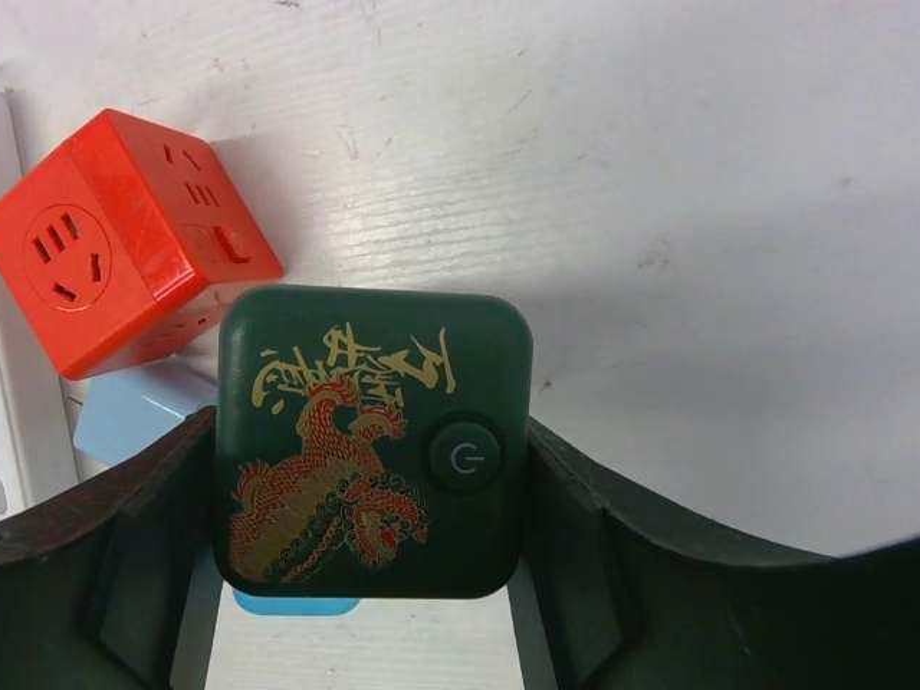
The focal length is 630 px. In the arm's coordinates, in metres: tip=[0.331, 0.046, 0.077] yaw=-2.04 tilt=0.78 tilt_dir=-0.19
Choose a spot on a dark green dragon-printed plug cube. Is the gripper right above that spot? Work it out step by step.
Dark green dragon-printed plug cube: pixel (370, 431)
Spot straight below the gripper: (365, 420)
Error right in the picture ≈ 0.012 m
Error up in the picture ≈ 0.009 m
Picture right, in the arm's axes = (cos(yaw), sin(yaw)) = (cos(-2.04), sin(-2.04)) = (-0.452, -0.892)
Picture up, in the arm's axes = (-sin(yaw), cos(yaw)) = (0.892, -0.452)
Move = error right × picture right + error up × picture up = 0.012 × (-0.452, -0.892) + 0.009 × (0.892, -0.452) = (0.003, -0.015) m
Target = tip + move = (0.331, 0.046) + (0.003, -0.015) = (0.334, 0.031) m
Distance to move = √(0.003² + (-0.015)²) = 0.015 m
Lined up (within 0.02 m)? 0.015 < 0.02, so yes
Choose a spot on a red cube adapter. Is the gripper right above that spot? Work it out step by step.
Red cube adapter: pixel (125, 237)
Spot straight below the gripper: (365, 420)
Error right in the picture ≈ -0.074 m
Error up in the picture ≈ 0.044 m
Picture right, in the arm's axes = (cos(yaw), sin(yaw)) = (cos(-2.04), sin(-2.04)) = (-0.452, -0.892)
Picture up, in the arm's axes = (-sin(yaw), cos(yaw)) = (0.892, -0.452)
Move = error right × picture right + error up × picture up = -0.074 × (-0.452, -0.892) + 0.044 × (0.892, -0.452) = (0.073, 0.046) m
Target = tip + move = (0.331, 0.046) + (0.073, 0.046) = (0.404, 0.092) m
Distance to move = √(0.073² + 0.046²) = 0.086 m
Lined up (within 0.02 m)? 0.086 ≥ 0.02, so no
